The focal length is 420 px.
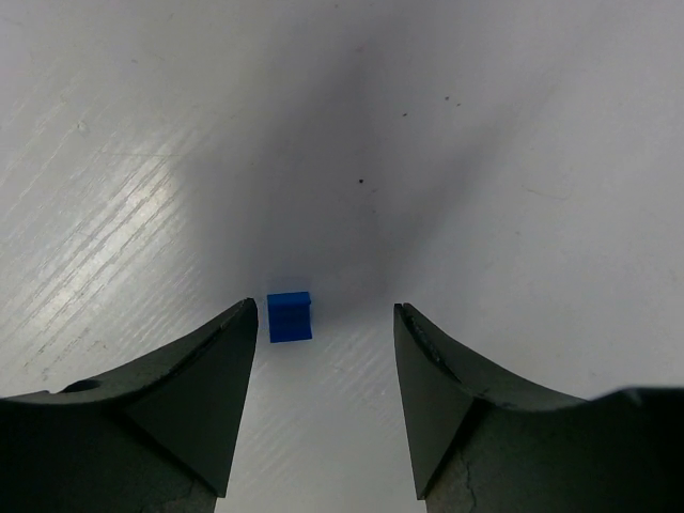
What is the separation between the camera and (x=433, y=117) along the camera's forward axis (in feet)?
0.48

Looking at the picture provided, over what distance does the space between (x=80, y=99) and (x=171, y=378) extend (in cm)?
9.7

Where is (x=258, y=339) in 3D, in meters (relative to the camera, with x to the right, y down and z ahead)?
(-0.032, 0.031, 0.161)

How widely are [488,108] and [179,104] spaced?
106mm

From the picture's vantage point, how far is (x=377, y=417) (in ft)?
0.60

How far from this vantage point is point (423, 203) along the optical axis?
0.16 meters

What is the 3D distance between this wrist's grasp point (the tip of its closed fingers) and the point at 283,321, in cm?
1.7

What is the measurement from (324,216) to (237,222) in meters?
0.03

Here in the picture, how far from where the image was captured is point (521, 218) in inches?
6.52

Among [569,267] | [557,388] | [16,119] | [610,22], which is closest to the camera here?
[16,119]

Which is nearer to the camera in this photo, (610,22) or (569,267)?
(610,22)

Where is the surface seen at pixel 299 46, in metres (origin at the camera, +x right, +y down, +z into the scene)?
(-0.013, -0.067, 0.132)

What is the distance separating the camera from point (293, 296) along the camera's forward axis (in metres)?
0.15

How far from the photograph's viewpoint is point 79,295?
0.14 m

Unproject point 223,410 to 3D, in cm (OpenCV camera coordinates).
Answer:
(-3.1, 4.0, 11.0)

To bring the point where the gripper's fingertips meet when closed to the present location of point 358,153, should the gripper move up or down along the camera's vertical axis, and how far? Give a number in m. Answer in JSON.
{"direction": "up", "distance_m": 0.054}

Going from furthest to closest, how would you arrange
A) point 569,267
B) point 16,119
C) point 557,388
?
point 557,388 → point 569,267 → point 16,119

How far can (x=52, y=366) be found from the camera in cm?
15.0

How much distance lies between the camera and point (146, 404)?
0.07 m

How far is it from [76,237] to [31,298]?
2.7cm

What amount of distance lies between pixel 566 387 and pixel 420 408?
13.2 centimetres

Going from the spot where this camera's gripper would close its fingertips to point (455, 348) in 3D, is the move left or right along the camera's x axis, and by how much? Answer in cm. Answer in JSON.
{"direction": "right", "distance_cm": 3.3}

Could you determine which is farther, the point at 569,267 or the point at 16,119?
the point at 569,267

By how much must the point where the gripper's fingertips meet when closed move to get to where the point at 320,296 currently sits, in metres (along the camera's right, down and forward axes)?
(-0.002, -0.003, 0.011)

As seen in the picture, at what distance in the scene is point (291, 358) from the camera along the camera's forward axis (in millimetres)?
166

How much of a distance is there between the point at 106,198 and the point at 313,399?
10.9cm
